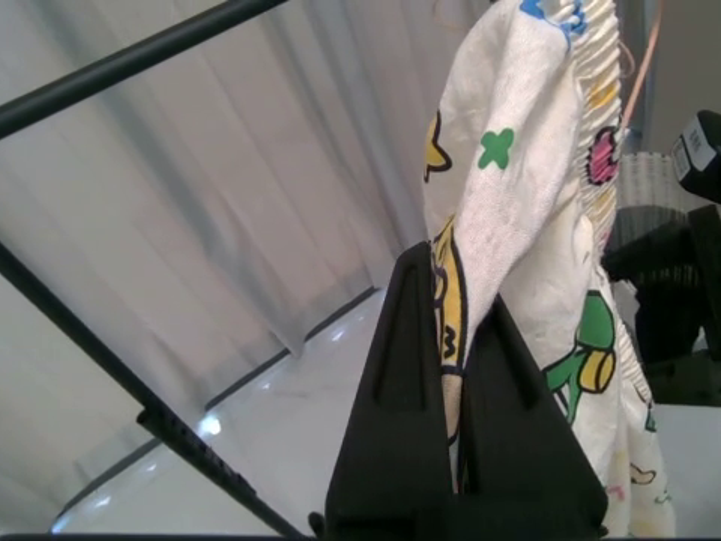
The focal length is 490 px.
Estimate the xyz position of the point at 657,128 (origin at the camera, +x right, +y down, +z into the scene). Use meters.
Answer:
(1.061, -0.508, 1.670)

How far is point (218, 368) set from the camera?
5.483 feet

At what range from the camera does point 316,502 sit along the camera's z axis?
1291 mm

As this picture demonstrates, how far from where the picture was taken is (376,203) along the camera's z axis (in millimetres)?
1640

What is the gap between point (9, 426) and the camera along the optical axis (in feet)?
4.617

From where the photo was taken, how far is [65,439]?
1.509 metres

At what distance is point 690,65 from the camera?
1462mm

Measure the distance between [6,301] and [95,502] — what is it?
2.338 ft

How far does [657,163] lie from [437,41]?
0.753 meters

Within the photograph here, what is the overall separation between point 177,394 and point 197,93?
2.994 ft

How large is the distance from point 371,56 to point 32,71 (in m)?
0.835

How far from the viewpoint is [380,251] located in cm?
170.2

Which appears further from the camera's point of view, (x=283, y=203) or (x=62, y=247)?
(x=283, y=203)

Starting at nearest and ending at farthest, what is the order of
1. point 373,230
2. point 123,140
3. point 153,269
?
point 123,140
point 153,269
point 373,230

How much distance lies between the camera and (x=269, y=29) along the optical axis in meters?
1.281

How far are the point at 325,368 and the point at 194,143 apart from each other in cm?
80.3

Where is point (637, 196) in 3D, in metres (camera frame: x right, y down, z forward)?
(0.725, -0.194, 1.227)

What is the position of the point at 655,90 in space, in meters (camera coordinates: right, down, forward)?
(1.011, -0.616, 1.600)

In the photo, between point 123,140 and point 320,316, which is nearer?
point 123,140

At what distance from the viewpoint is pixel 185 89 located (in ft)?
4.175

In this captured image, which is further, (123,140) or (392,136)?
(392,136)

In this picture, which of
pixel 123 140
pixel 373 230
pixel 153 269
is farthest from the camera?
pixel 373 230

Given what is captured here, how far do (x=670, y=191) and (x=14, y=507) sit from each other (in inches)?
78.30
